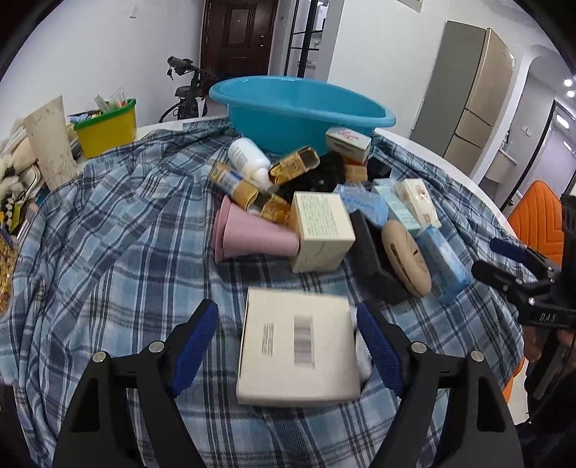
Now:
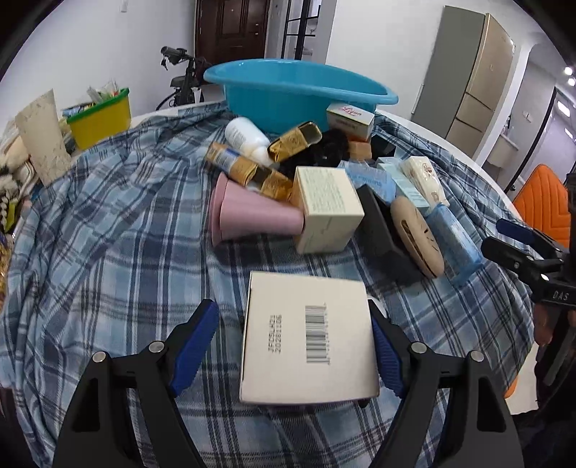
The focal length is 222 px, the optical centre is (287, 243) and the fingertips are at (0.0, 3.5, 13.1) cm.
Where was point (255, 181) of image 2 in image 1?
[256, 205]
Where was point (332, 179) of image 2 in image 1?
[327, 205]
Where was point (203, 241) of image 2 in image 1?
[206, 258]
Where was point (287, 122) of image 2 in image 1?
[287, 141]
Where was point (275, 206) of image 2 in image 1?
[273, 230]
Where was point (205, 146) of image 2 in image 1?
[209, 164]
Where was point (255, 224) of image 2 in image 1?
[255, 246]
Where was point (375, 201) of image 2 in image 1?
[366, 226]
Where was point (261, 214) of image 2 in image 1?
[261, 237]
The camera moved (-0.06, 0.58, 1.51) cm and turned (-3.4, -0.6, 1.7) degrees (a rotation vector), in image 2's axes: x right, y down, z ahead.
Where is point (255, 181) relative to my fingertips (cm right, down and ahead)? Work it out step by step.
Match in image 1: (256, 205)
Lens distortion: too large to triangulate
Depth ≈ 16.3 cm
Right of the camera ≈ -2.5 cm
Down from the camera ≈ -4.7 cm
From the fingertips = (right, down, depth) - fingertips = (-2.5, -4.7, 16.3) - (0.0, 3.5, 13.1) = (-2.5, -8.2, 3.2) cm
If I closed now, would that point be between the fingertips? no
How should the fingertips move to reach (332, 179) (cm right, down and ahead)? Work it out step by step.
Match in image 1: (327, 205)
Lens distortion: too large to triangulate
Depth ≈ 16.3 cm
Right of the camera ≈ 3.4 cm
Down from the camera ≈ -4.9 cm
From the fingertips = (right, down, depth) - fingertips = (3.4, -4.9, 16.3) - (0.0, 3.5, 13.1) = (3.4, -8.4, 3.2) cm
If I closed now, would that point be between the fingertips? no
